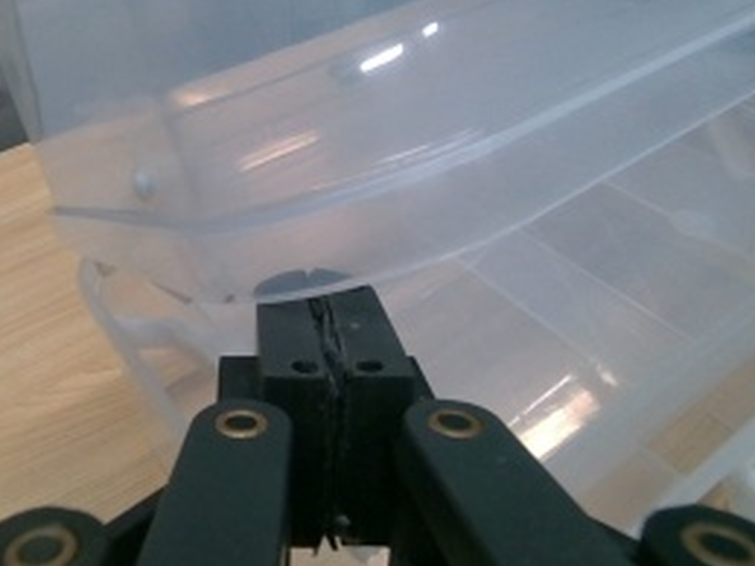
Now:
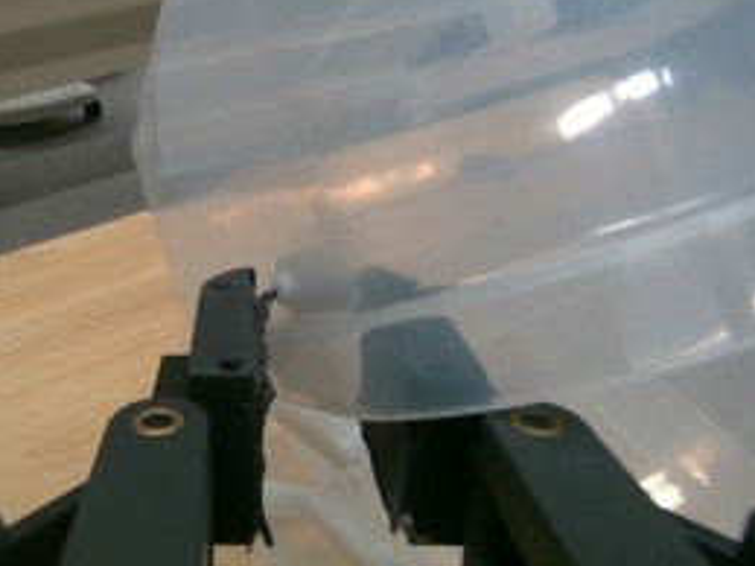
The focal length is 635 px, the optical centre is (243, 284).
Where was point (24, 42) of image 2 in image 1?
out of view
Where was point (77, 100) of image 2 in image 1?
out of view
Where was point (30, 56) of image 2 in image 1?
out of view
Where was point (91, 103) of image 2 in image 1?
out of view
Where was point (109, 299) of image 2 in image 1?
out of view
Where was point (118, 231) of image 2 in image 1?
[1, 163]
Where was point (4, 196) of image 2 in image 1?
out of view
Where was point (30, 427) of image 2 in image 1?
out of view
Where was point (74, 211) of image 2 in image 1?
out of view
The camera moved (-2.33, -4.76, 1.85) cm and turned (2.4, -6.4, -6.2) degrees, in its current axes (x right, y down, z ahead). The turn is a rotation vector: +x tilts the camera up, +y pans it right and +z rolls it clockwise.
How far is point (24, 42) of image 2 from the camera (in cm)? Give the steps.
Match in image 1: out of view, so can't triangulate
Depth ~ 128.7 cm
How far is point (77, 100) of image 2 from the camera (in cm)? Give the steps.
Match in image 1: out of view, so can't triangulate
Depth ~ 187.8 cm
